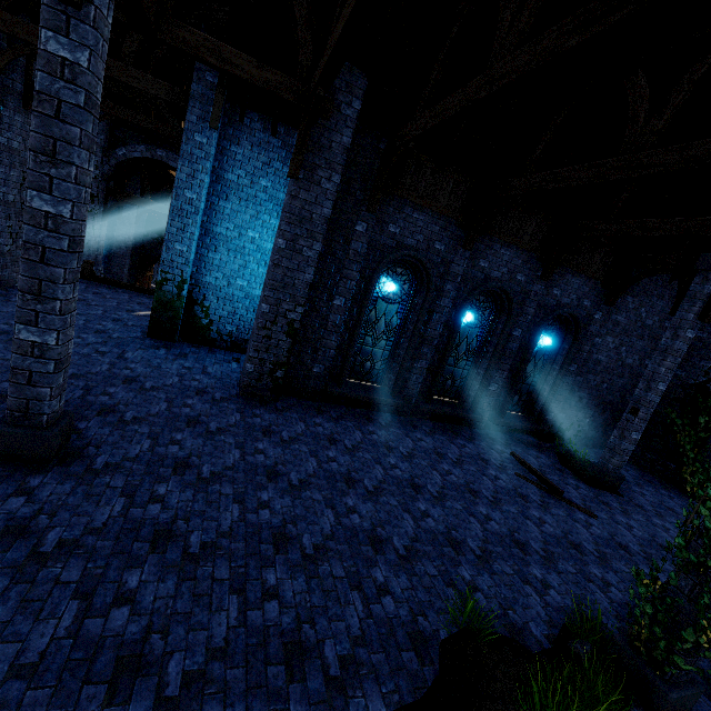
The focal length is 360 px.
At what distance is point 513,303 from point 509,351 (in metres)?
1.66

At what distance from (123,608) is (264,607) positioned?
1407 millimetres

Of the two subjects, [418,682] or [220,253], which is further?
[220,253]

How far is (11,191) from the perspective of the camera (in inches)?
413

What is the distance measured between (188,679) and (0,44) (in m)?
14.7

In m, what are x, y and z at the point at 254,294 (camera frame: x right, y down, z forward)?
(-3.31, -1.99, 11.69)

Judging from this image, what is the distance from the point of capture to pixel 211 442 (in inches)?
264

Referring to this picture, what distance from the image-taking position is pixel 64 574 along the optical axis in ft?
12.1

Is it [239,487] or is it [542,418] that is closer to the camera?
[239,487]

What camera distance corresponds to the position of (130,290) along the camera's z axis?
51.6 feet

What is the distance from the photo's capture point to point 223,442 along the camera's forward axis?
6.82 meters

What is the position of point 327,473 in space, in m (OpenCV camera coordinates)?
(-0.55, 2.29, 6.89)

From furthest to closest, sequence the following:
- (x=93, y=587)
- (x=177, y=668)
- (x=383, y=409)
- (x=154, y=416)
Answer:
(x=383, y=409)
(x=154, y=416)
(x=93, y=587)
(x=177, y=668)

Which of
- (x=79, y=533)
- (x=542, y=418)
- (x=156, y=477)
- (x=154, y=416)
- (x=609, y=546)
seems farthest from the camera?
(x=542, y=418)

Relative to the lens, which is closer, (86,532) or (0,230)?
(86,532)

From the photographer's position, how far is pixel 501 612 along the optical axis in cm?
497

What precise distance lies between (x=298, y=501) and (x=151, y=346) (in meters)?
7.31

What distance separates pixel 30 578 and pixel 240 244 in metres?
9.45

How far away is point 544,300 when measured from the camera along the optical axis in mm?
11430

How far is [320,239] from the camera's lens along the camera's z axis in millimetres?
8359

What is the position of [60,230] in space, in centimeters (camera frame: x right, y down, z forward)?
(-355, -151, 428)

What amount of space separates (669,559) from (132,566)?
34.0ft

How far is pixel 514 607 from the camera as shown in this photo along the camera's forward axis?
514 cm
